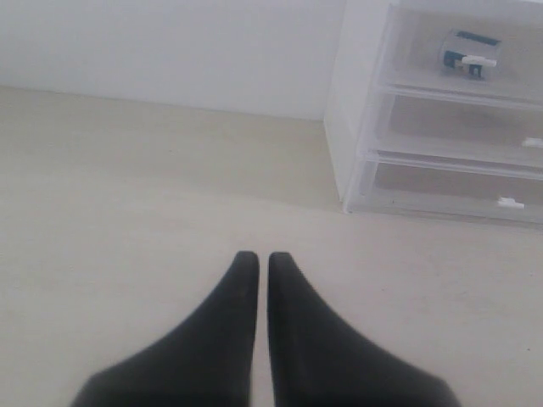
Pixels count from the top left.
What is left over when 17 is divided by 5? A remainder of 2
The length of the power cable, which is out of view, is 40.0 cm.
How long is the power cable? The power cable is 40.0 cm long.
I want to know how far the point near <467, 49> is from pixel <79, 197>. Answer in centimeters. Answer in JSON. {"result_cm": 40.6}
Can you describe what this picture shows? A dark two-fingered gripper reaches over an empty pale surface, with a white wall behind and a pale unit of stacked compartments on the right.
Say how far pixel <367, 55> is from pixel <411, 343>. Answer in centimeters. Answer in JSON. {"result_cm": 27.1}
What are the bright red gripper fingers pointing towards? The gripper fingers are black, not red.
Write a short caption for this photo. A gripper above a clear, pale surface beside a set of stacked compartments.
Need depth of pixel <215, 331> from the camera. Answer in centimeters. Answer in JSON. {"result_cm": 7.2}
